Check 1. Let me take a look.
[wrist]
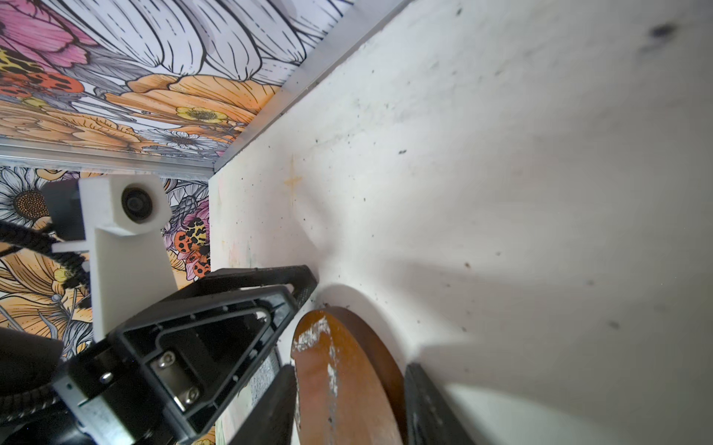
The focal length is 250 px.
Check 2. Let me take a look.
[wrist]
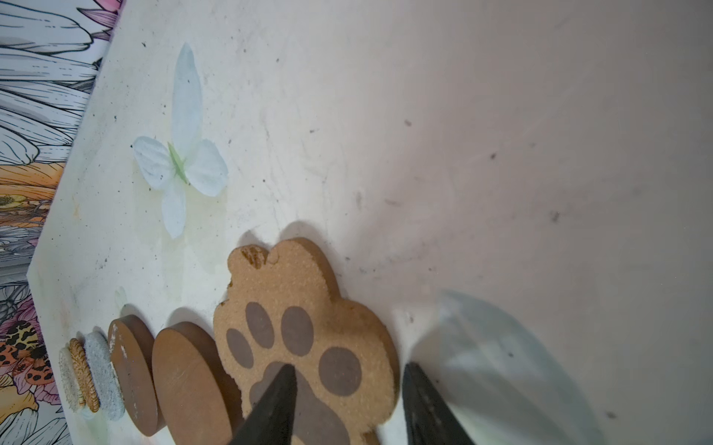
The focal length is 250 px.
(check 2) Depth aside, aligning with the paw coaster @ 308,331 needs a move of 17 mm left and 0 mm up.
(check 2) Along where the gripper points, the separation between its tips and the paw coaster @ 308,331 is 21 mm.
